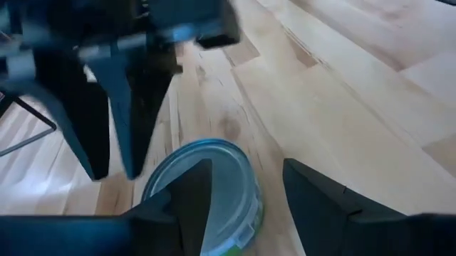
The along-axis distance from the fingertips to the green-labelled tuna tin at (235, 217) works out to 0.022 meters.
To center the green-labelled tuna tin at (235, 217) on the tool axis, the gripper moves 0.006 meters left and 0.047 meters down.
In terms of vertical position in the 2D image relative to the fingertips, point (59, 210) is further down.
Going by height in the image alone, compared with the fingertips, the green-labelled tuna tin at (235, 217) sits lower.
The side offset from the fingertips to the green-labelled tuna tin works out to 0.006 meters left.
